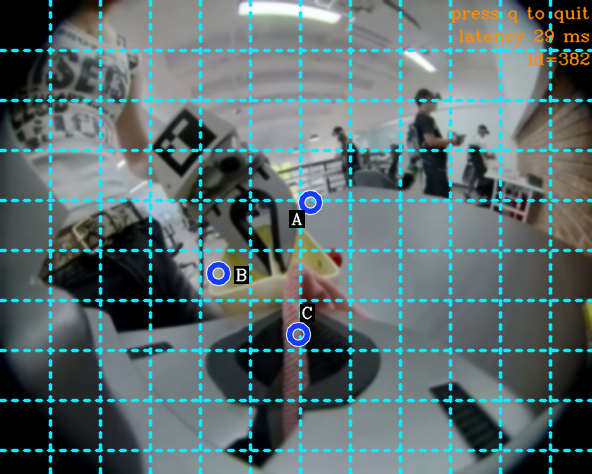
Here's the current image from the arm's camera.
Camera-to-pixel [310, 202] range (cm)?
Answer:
Approx. 72.9cm.
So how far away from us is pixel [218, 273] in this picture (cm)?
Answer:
Approx. 11.8cm.
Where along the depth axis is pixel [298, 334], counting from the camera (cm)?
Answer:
Approx. 7.7cm.
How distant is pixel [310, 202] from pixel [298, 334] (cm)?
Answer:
Approx. 69.6cm.
